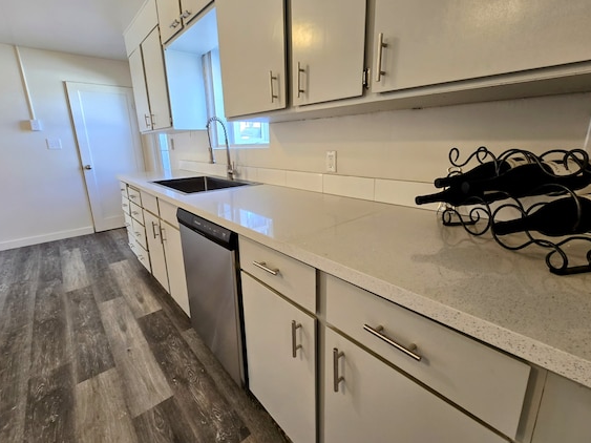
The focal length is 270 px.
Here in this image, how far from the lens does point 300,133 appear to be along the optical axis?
1.56 meters

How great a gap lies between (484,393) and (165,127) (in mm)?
2584

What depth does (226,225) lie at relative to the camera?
1.08 m

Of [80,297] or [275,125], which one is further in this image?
[80,297]

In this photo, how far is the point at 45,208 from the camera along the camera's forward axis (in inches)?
136

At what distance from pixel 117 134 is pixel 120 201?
96 cm

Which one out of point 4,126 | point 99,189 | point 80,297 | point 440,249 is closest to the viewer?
point 440,249

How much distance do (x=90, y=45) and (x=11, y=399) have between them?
350cm

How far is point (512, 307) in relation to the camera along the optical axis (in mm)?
463

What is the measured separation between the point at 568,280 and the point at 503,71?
48cm

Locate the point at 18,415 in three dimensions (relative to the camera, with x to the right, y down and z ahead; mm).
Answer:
(-1276, 887, 1278)

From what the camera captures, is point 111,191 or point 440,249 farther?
point 111,191

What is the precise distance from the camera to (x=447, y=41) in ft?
2.22

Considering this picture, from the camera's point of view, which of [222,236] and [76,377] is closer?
[222,236]

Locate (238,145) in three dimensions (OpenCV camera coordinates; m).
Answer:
(-0.45, -0.61, 2.11)

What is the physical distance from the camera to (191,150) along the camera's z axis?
2.79 metres

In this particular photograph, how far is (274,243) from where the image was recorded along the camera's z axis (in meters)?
0.84

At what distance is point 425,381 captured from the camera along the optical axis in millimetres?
571

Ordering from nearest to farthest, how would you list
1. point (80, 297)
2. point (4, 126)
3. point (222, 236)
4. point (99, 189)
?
point (222, 236) → point (80, 297) → point (4, 126) → point (99, 189)

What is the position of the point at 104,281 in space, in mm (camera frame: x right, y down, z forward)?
(-1754, 546, 2488)

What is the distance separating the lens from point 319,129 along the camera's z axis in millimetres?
1444

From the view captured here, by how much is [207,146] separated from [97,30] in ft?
5.49

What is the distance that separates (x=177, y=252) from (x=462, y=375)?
159cm
